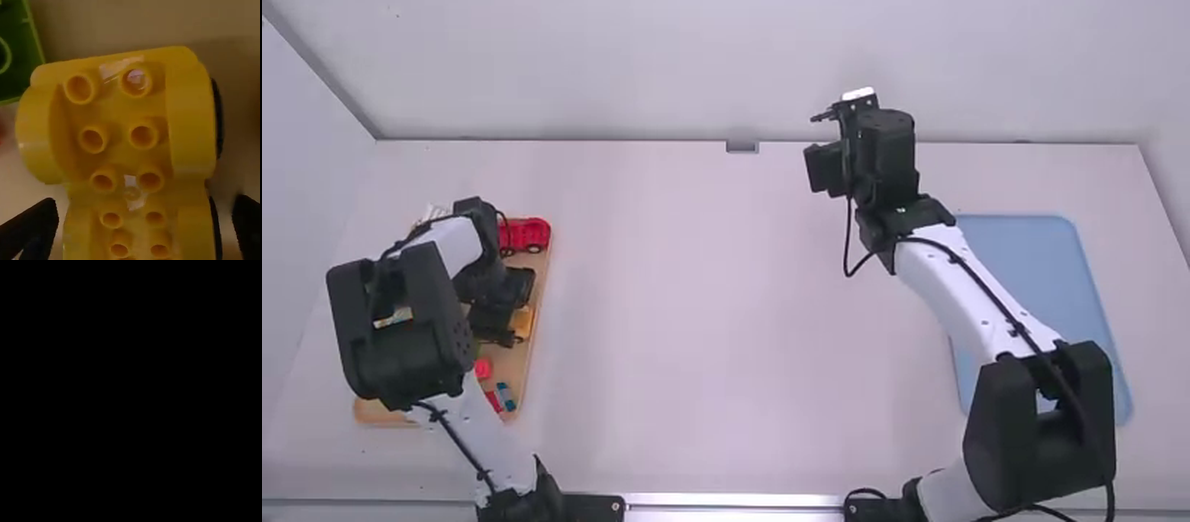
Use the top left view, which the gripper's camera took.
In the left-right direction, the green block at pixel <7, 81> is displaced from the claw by 4.9 centimetres to the left.
